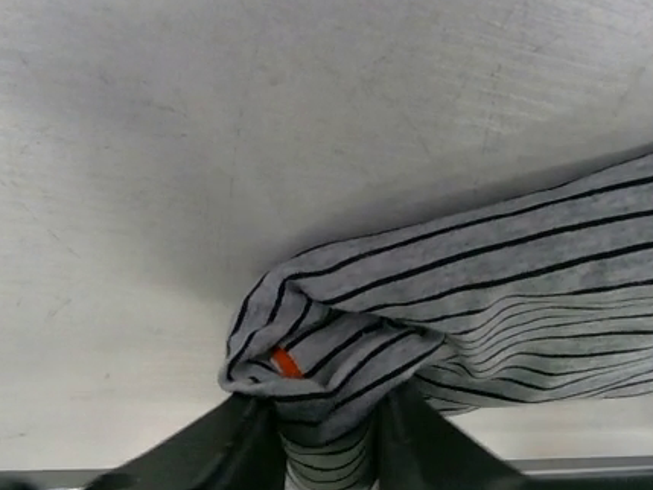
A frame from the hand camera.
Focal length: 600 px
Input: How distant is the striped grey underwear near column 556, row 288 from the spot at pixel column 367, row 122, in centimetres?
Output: Approx. 5.1 cm
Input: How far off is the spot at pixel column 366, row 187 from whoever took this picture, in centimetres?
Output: Approx. 11.1 cm
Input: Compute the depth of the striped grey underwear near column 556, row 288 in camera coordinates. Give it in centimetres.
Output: Approx. 11.6 cm
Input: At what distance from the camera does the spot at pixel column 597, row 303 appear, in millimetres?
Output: Approx. 119 mm
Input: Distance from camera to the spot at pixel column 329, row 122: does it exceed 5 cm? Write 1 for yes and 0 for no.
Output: 1
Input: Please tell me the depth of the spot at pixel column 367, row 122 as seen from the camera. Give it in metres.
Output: Approx. 0.097 m
